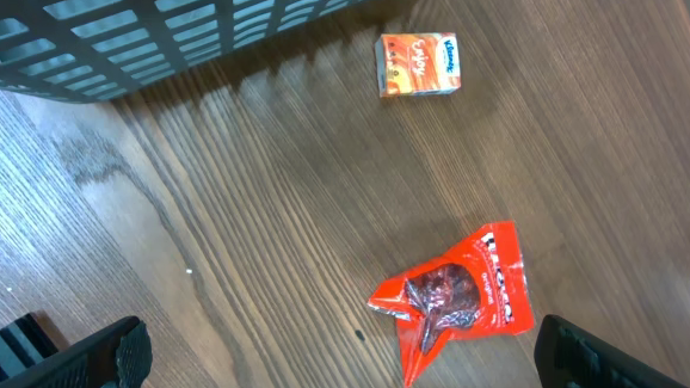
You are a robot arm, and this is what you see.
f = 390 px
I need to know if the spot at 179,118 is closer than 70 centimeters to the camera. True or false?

true

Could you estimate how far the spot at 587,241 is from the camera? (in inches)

approximately 16.7 inches

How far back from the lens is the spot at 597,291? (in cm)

approximately 42.6 centimeters

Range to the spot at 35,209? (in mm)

approximately 305 millimeters

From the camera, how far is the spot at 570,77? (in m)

approximately 0.418 meters

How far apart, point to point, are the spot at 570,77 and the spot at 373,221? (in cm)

approximately 27.0 centimeters

